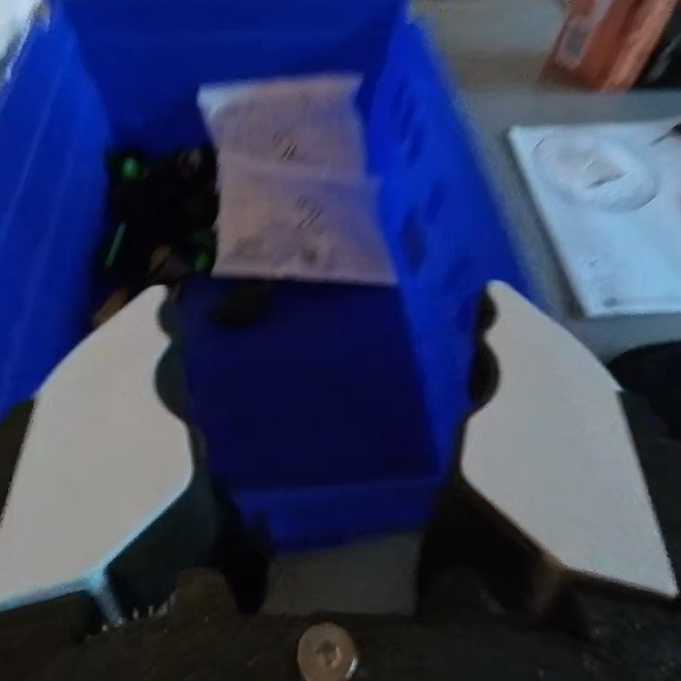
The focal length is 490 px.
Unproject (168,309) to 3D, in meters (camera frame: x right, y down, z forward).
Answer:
(-0.040, -0.008, 0.113)

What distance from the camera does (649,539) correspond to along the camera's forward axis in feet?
0.217

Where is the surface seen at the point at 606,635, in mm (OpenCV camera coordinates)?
(29, 33, 57)

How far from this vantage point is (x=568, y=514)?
0.227 ft

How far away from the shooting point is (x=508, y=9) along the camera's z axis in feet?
1.568

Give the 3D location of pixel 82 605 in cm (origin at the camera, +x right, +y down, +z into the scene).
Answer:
(-3.1, 3.2, 6.0)

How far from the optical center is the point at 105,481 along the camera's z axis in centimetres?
7.3

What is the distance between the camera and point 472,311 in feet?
0.698

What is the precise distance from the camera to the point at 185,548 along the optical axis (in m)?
0.072

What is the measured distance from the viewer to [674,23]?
1.176 ft

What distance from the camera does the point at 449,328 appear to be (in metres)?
0.235

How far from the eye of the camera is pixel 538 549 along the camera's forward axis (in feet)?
0.213
